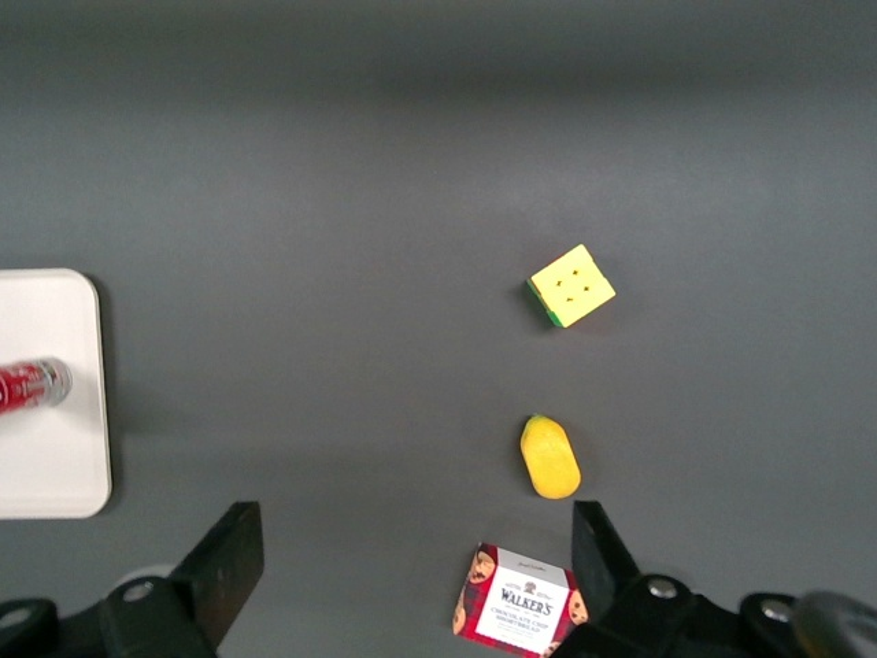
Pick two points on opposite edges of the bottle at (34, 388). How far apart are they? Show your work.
Real size ~ 4.7 cm
Opposite edges: (29, 361), (38, 406)
Apparent size = sqrt((38 - 29)**2 + (406 - 361)**2) = 46 px
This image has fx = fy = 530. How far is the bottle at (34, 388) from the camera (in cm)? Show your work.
Distance = focal length * real size / apparent size = 530 * 4.7 / 46 = 54.2 cm
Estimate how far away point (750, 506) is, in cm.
54.3
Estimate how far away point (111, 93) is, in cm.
54.8
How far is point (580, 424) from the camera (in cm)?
54.6
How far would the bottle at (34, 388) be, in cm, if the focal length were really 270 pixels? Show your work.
Distance = focal length * real size / apparent size = 270 * 4.7 / 46 = 27.6 cm
